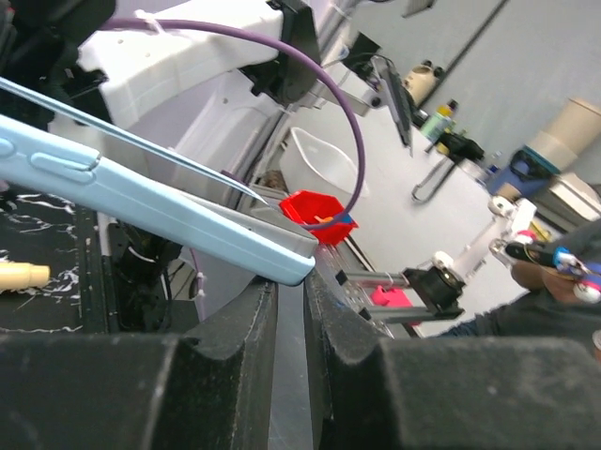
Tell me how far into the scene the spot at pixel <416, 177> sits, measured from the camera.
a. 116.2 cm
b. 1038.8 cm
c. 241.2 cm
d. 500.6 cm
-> c. 241.2 cm
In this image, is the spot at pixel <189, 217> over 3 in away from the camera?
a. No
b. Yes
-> b. Yes
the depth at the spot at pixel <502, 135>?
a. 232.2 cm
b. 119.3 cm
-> a. 232.2 cm
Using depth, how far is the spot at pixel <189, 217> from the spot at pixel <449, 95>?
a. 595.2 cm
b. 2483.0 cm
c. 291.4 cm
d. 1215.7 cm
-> c. 291.4 cm
